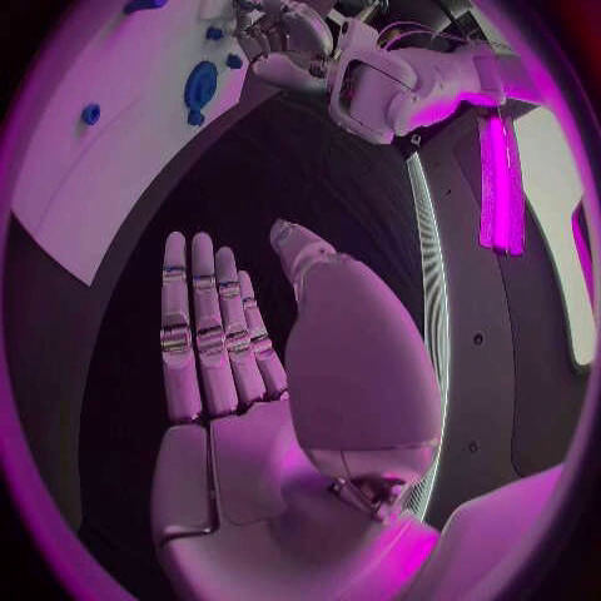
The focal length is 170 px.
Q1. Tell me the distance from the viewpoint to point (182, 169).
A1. About 22.8 cm.

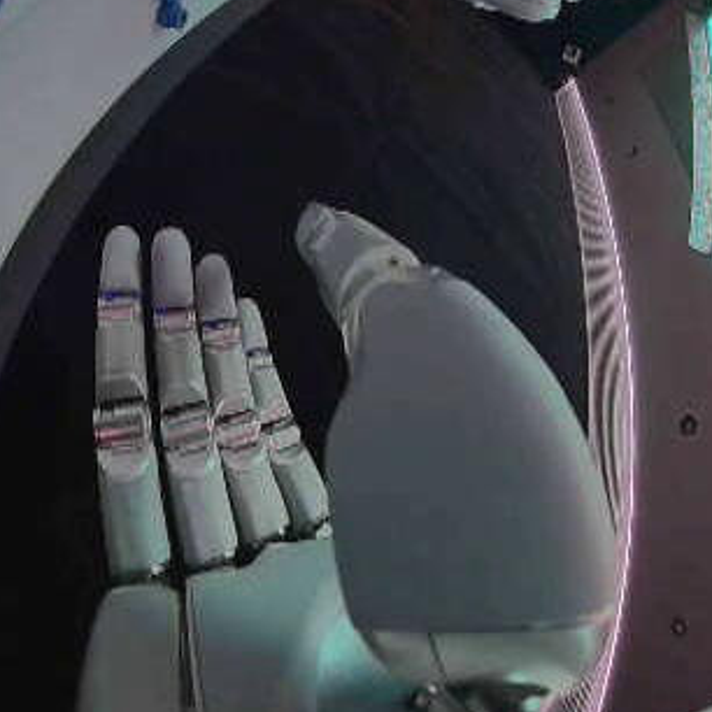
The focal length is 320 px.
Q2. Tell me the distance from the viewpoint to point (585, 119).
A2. About 179.6 cm.

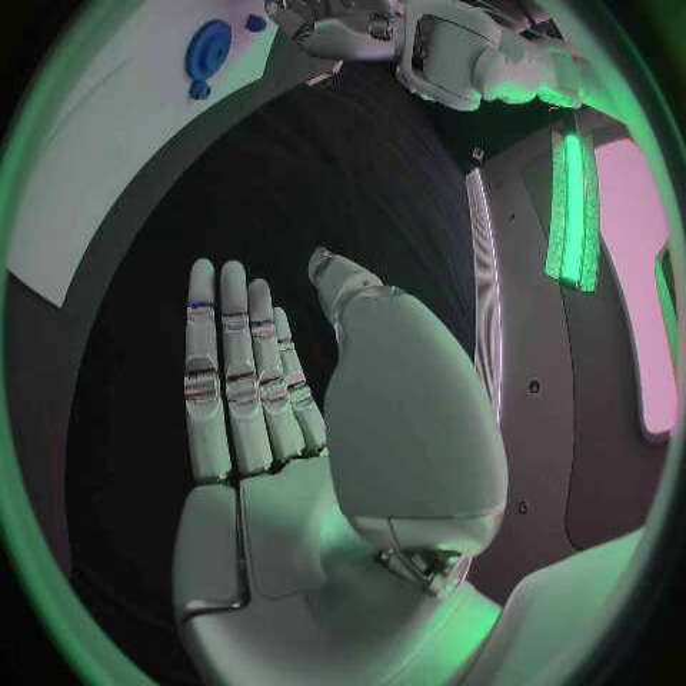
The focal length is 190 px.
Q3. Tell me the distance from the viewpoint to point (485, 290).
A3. About 137.2 cm.

